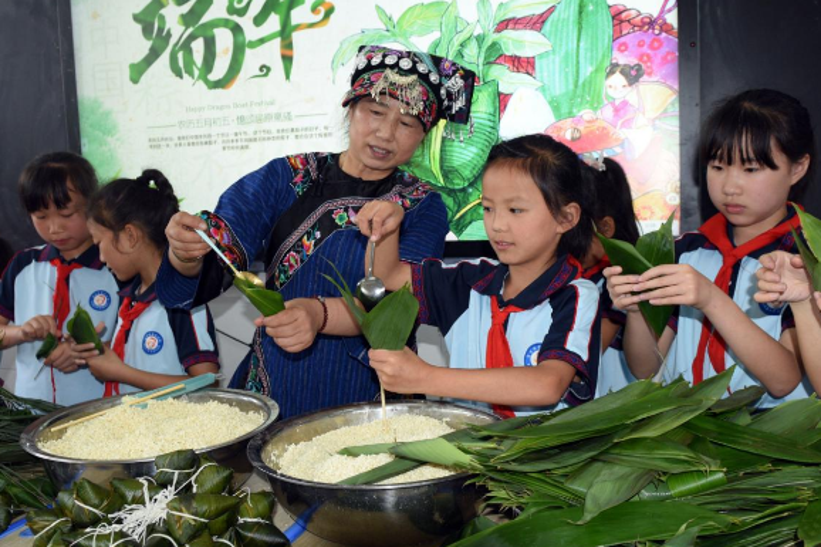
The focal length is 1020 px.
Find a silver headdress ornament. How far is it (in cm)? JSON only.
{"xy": [401, 88], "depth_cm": 170.9}
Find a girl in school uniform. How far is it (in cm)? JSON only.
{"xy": [730, 257], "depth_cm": 174.1}
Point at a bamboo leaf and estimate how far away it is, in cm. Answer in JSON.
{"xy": [601, 527], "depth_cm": 111.8}
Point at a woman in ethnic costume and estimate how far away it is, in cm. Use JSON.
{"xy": [324, 230], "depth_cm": 178.8}
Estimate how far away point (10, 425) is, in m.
1.607
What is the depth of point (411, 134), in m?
1.754
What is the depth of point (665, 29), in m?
2.387
